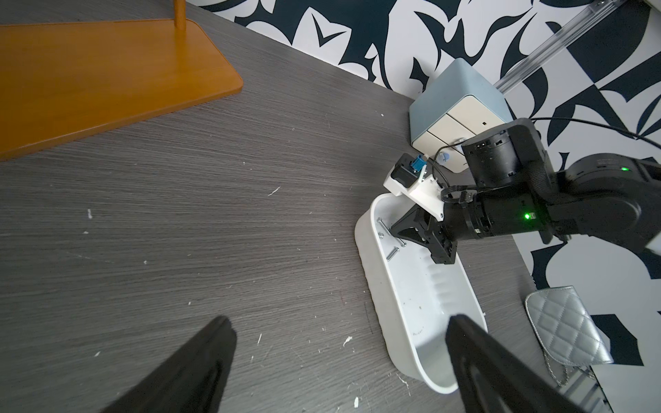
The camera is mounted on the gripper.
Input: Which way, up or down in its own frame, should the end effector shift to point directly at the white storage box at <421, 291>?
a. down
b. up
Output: a
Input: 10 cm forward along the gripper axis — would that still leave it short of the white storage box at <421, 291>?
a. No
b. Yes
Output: b
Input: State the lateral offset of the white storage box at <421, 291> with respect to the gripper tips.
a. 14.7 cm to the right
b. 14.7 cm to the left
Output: a
